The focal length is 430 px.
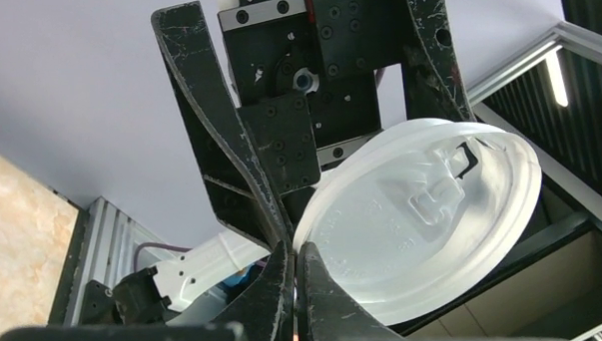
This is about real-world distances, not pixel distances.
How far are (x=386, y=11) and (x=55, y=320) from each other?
23.91 inches

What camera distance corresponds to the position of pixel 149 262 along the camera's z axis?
0.87 m

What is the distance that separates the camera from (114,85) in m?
0.74

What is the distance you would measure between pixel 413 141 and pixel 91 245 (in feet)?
2.40

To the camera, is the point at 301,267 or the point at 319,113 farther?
the point at 319,113

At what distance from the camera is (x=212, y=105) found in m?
0.18

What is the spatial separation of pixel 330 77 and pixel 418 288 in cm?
10.9

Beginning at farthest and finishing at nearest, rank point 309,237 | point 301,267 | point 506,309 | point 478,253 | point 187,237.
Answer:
point 506,309, point 187,237, point 478,253, point 309,237, point 301,267

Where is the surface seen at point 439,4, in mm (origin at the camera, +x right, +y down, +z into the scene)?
(64, -76, 203)

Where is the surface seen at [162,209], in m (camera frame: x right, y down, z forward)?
(-0.294, 0.084, 0.905)

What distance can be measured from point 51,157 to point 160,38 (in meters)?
0.72

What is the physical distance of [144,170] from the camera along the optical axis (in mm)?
843

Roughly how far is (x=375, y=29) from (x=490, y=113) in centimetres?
539.1

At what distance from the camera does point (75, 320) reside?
23.95 inches

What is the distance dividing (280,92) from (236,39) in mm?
33

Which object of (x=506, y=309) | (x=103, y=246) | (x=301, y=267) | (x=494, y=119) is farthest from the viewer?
(x=494, y=119)

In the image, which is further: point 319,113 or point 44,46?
point 44,46

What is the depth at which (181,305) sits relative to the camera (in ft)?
1.85

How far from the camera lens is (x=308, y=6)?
210 mm

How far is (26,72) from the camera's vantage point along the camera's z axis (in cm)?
69.9

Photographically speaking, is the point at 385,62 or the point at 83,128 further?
the point at 83,128

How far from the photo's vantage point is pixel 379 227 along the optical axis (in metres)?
0.17

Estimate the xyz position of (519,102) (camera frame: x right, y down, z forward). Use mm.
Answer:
(2272, -707, 4535)
